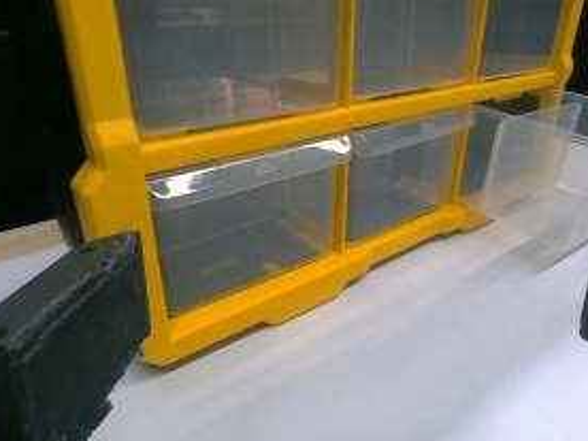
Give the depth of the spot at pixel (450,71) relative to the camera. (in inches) Roughly 12.0 in.
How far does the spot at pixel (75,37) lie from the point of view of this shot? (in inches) Roughly 6.4 in.
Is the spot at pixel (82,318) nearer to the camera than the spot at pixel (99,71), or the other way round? The spot at pixel (82,318).
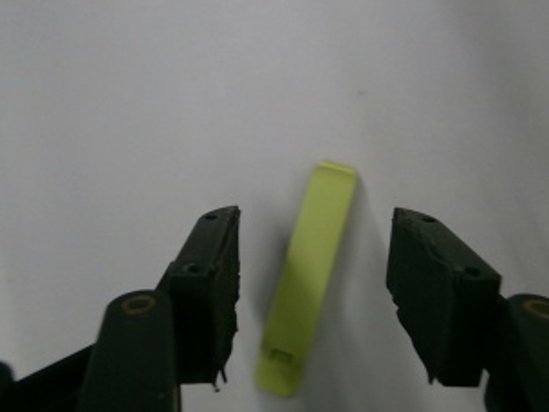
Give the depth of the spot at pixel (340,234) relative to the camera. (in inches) Roughly 4.4 in.
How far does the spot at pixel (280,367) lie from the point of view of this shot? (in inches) Roughly 4.4 in.
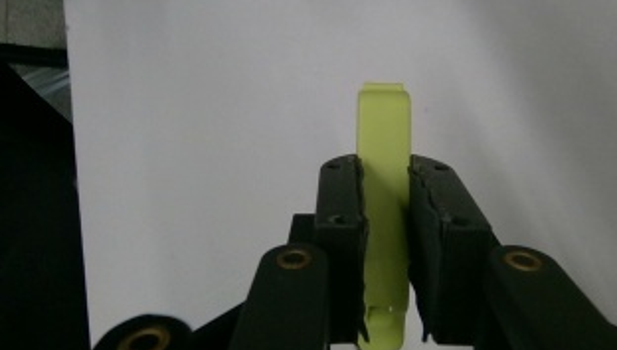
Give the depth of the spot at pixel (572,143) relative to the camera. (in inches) Roughly 6.1 in.
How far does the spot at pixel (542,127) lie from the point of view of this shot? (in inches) Roughly 6.3 in.
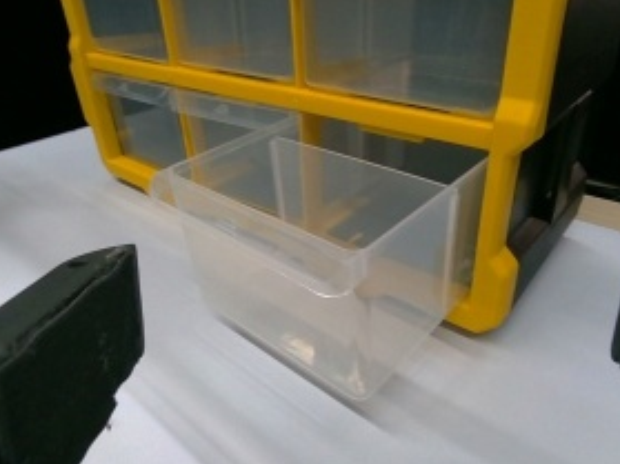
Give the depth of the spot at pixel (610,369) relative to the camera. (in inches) Roughly 9.3 in.
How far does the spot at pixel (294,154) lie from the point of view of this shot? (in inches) Roughly 10.3 in.
